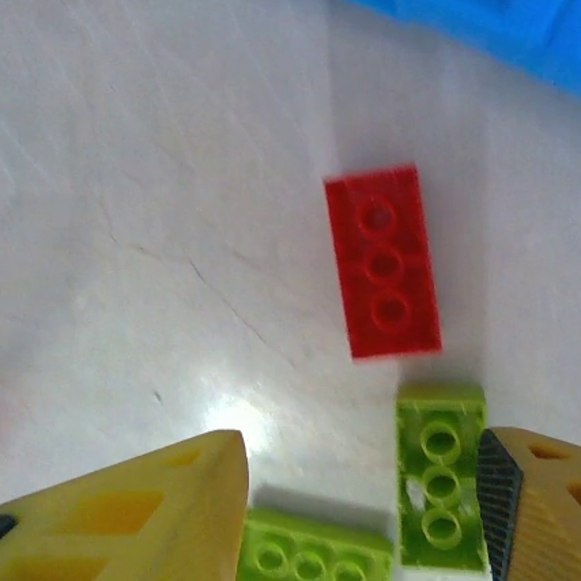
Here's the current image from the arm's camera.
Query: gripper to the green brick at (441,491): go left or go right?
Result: Right.
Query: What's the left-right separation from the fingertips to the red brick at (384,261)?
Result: Right: 0.8 centimeters.
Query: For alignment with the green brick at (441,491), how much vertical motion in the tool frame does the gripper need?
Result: Down: 8.6 centimeters.
